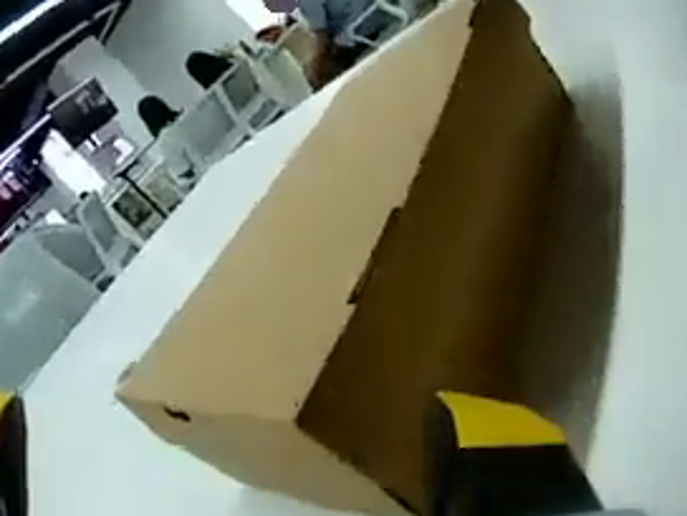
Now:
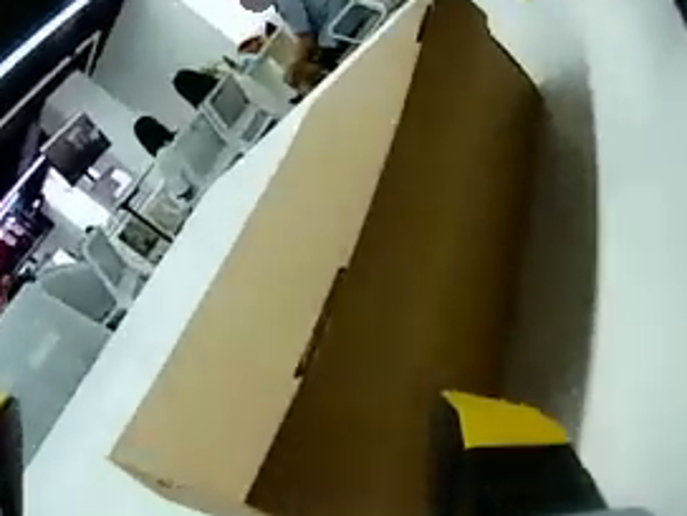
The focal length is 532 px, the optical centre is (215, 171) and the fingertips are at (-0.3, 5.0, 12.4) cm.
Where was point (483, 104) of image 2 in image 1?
[518, 102]
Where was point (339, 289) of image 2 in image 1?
[380, 252]
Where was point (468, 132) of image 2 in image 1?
[503, 126]
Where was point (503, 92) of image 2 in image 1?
[537, 93]
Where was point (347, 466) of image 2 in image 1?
[379, 410]
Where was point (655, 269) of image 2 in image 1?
[674, 270]
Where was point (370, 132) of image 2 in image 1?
[413, 105]
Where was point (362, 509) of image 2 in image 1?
[392, 456]
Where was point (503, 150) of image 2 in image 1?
[533, 149]
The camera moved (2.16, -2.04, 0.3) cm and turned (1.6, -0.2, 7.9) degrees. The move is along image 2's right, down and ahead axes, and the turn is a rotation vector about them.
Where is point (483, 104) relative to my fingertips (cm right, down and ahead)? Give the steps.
In image 1: (518, 102)
Lens distortion: too large to triangulate
Estimated depth: about 25.5 cm
Right of the camera: about 14.2 cm
Down from the camera: about -3.5 cm
From the fingertips = (right, down, depth) - fingertips = (14.2, -3.5, 25.5) - (-0.3, 5.0, 12.4) = (14.5, -8.5, 13.1) cm
Between the fingers? no
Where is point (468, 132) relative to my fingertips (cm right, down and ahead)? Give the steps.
In image 1: (503, 126)
Lens distortion: too large to triangulate
Estimated depth: about 23.7 cm
Right of the camera: about 12.3 cm
Down from the camera: about -1.9 cm
From the fingertips = (right, down, depth) - fingertips = (12.3, -1.9, 23.7) - (-0.3, 5.0, 12.4) = (12.6, -6.9, 11.3) cm
Between the fingers? no
